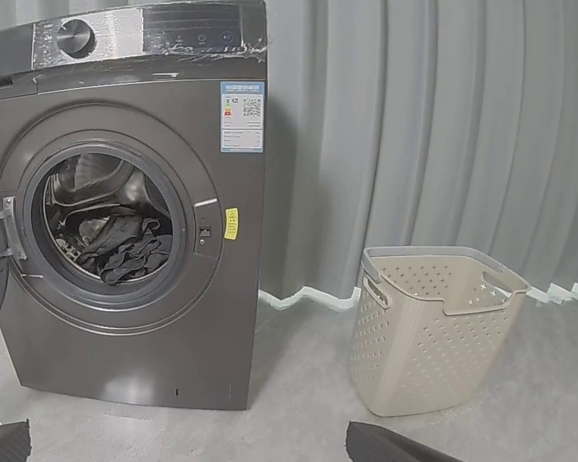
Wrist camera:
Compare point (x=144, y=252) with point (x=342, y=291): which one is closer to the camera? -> point (x=144, y=252)
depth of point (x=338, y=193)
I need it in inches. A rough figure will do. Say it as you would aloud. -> forty-seven inches
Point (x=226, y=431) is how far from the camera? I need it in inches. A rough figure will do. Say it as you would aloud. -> twenty-eight inches
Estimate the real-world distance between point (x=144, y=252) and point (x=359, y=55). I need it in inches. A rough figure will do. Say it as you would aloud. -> thirty-five inches
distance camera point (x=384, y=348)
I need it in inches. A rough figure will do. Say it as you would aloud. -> thirty inches
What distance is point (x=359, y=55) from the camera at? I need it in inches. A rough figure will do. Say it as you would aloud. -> forty-one inches
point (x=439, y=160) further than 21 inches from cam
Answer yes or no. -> yes
